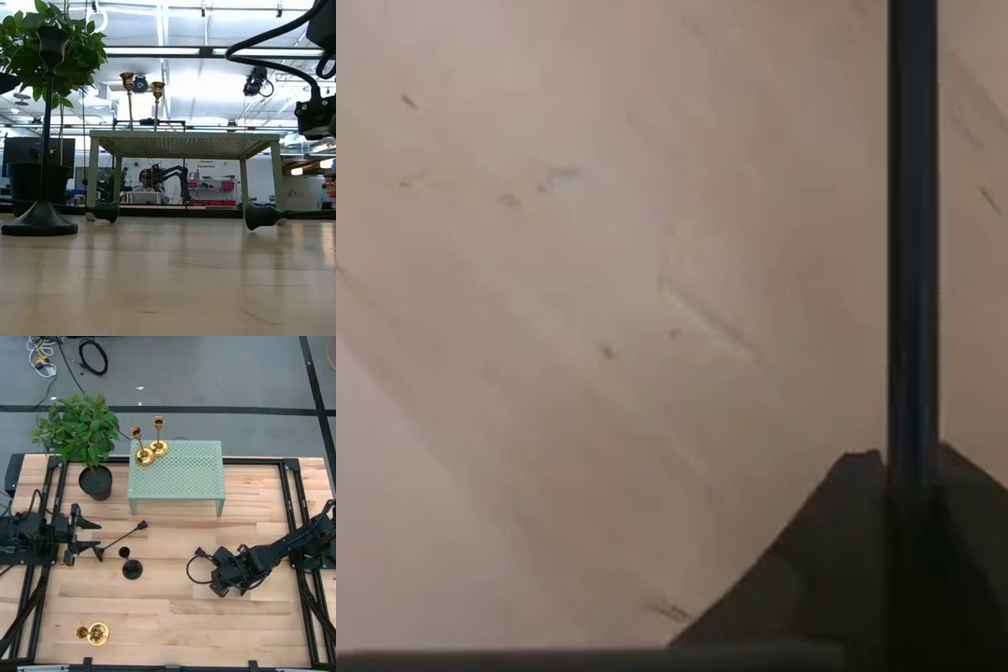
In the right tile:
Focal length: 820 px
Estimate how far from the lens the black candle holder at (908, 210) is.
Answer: about 9.1 centimetres
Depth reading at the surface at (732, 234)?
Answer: about 11.5 centimetres
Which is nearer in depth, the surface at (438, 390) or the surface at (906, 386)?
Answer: the surface at (906, 386)
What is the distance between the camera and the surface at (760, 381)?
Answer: about 11.5 centimetres
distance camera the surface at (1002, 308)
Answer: about 10.7 centimetres
